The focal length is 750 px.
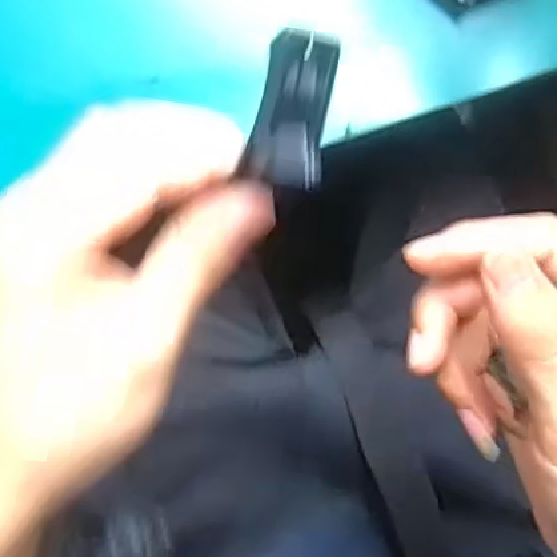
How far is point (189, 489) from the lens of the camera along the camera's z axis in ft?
1.643

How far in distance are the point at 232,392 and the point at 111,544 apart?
0.786 feet

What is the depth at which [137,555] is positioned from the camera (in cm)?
29.6

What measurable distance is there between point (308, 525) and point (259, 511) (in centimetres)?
3.3

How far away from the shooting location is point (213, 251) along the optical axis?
237mm

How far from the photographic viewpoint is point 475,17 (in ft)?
1.345

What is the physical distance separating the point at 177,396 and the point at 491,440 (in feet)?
1.016

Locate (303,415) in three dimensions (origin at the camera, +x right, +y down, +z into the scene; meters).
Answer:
(0.017, 0.089, 0.514)

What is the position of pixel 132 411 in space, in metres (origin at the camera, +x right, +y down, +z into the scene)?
(-0.044, 0.039, 0.235)

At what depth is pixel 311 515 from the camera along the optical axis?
48.5 cm

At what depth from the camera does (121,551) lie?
29.2 centimetres

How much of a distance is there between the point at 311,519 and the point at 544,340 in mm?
310

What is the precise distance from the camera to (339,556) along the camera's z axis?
1.538ft

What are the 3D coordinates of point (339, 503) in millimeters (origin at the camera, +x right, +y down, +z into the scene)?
(38, 137, 485)

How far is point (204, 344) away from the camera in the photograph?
0.544 m

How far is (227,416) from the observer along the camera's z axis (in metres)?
0.520
